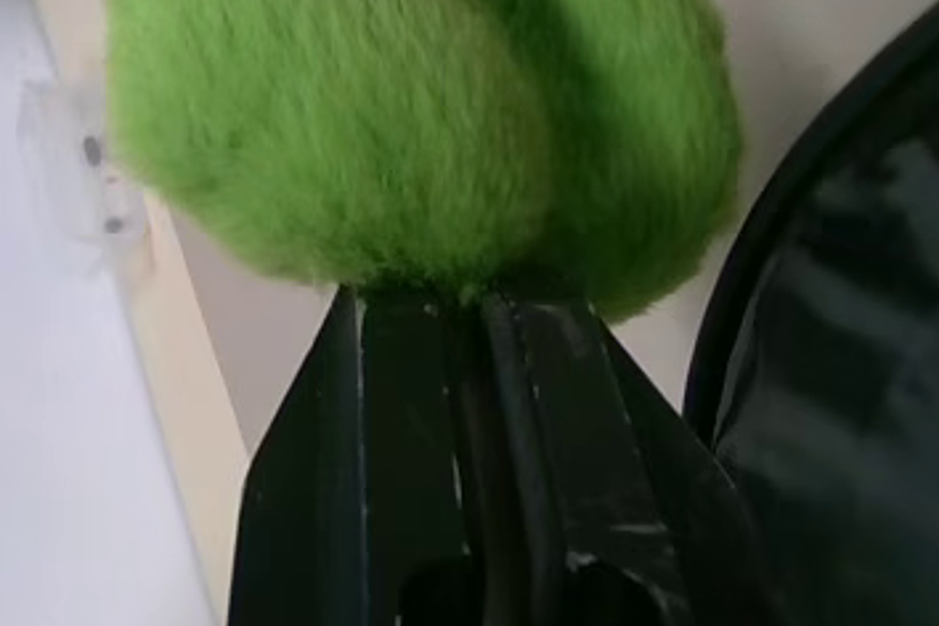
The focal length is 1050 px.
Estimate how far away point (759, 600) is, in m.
0.063
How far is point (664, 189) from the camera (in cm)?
9.5
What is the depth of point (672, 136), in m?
0.096
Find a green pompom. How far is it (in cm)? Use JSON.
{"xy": [412, 57], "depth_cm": 8.5}
